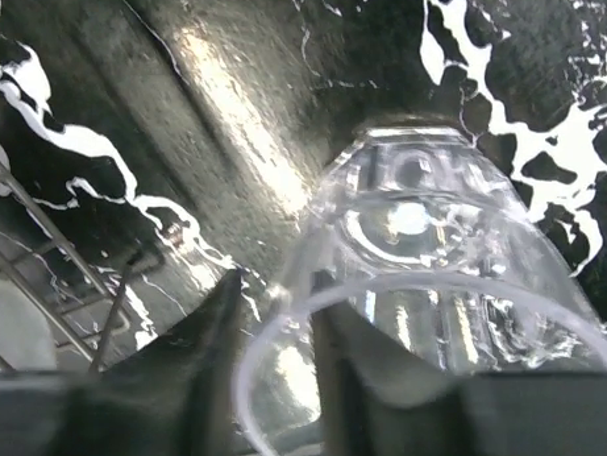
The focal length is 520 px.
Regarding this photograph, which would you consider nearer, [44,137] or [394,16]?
[394,16]

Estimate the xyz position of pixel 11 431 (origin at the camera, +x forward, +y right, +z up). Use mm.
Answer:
(31, -18, -13)

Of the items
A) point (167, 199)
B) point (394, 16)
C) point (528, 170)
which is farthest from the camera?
point (167, 199)

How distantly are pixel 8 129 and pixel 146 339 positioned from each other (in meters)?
0.114

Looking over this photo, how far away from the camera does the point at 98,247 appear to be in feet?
0.720

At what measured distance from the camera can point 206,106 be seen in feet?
0.577

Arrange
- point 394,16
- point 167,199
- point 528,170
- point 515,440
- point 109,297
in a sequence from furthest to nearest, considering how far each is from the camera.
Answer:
point 109,297 → point 167,199 → point 528,170 → point 394,16 → point 515,440

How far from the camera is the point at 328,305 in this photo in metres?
0.114

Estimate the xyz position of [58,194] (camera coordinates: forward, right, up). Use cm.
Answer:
(20.6, -10.0, 1.4)

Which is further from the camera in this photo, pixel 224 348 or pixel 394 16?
pixel 394 16

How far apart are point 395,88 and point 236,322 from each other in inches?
3.73

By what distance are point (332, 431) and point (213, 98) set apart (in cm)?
12.3

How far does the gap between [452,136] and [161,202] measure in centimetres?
11.1

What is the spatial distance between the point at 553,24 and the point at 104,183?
0.164 m

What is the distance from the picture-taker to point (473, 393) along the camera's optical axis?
3.4 cm

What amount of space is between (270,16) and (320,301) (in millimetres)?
93

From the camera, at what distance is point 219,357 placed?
0.285ft

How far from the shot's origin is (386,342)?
95mm

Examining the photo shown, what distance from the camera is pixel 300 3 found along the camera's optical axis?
6.02 inches

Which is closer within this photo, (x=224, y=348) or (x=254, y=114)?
(x=224, y=348)

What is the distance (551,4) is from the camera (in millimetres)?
144

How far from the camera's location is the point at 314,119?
17.3 cm

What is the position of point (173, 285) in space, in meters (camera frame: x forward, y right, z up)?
(0.225, -0.057, -0.025)
